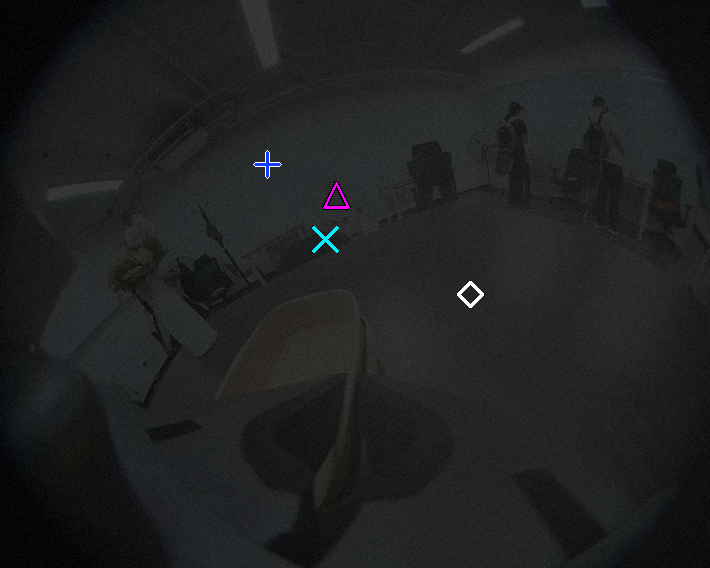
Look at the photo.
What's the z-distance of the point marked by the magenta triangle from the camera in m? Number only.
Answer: 2.71
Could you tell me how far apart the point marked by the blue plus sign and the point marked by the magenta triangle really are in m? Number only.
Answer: 1.31
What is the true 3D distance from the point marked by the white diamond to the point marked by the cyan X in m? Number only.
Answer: 0.70
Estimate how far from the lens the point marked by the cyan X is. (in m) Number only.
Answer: 0.78
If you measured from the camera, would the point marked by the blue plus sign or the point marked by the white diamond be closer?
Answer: point marked by the white diamond
